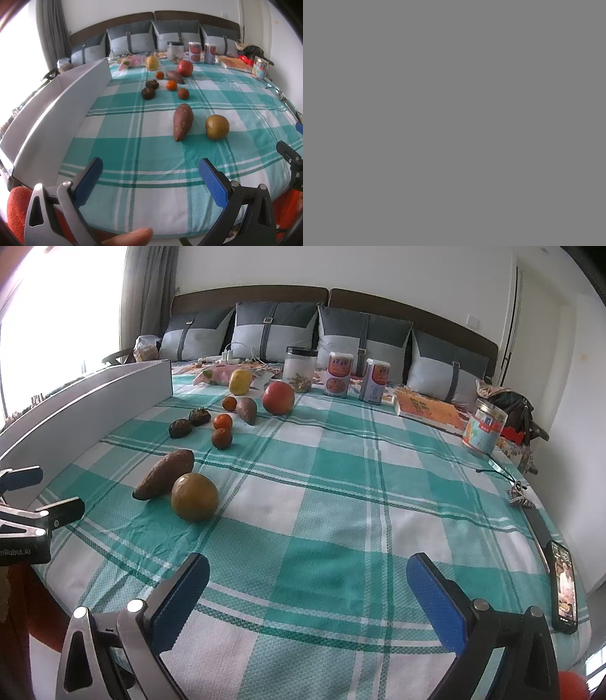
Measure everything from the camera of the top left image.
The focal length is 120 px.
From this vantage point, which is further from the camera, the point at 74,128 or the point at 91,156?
the point at 74,128

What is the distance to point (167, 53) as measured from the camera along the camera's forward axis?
51.2 centimetres

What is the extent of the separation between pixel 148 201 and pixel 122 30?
1527mm

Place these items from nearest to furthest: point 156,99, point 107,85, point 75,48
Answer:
point 156,99, point 107,85, point 75,48

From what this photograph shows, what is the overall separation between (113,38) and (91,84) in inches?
47.95

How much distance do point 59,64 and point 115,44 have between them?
30.51 inches

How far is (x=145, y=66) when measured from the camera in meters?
0.475

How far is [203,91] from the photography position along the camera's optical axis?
32.1 centimetres

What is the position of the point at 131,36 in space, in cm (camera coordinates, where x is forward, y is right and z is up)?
(103.6, -21.3, 100.3)

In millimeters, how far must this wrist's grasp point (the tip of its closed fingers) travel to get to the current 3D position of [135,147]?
85

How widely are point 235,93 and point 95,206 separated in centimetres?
47.0

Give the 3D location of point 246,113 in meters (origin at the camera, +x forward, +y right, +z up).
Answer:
(0.236, 0.261, 0.032)

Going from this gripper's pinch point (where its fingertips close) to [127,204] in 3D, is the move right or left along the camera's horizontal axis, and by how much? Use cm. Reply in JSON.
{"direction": "left", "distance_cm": 3.3}

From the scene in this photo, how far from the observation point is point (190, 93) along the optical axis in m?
0.314

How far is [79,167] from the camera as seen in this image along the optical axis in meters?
0.187

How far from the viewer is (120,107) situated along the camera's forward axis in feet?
0.994

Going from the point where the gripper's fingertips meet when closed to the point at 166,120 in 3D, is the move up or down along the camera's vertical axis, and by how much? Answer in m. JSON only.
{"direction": "up", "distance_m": 0.046}

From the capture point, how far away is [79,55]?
1.109 metres

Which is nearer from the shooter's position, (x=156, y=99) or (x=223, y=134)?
(x=223, y=134)

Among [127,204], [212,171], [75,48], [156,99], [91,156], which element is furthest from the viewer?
[75,48]

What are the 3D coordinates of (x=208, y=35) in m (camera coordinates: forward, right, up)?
(0.968, 0.710, 1.099)

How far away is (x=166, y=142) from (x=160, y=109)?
0.099 metres

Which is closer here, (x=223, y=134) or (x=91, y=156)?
(x=223, y=134)

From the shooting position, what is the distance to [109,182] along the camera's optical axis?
0.166 meters

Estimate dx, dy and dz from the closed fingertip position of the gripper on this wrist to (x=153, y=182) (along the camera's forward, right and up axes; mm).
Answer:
(30, 6, -51)

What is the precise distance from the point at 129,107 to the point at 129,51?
1.174m

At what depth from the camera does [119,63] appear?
0.917 metres
